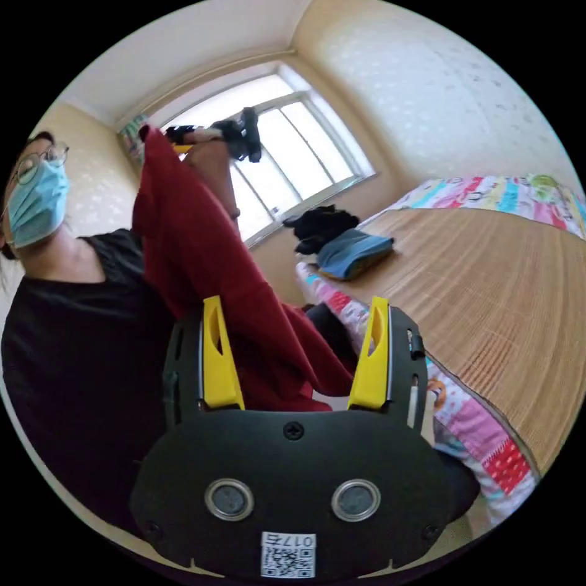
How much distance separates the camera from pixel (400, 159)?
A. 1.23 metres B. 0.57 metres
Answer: A.
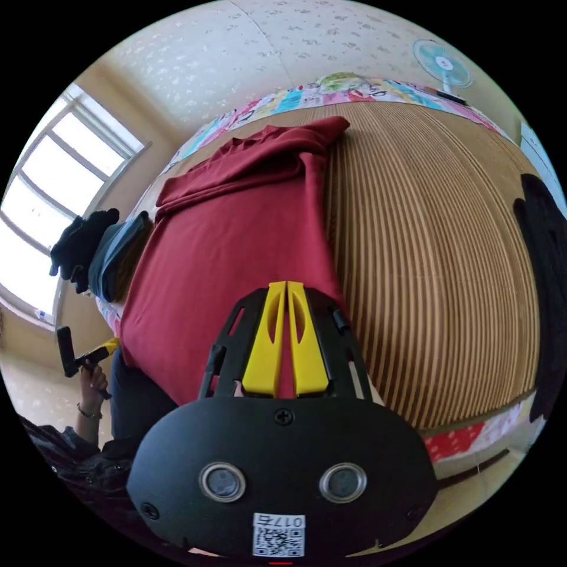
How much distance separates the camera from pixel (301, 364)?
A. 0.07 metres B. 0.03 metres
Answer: A.
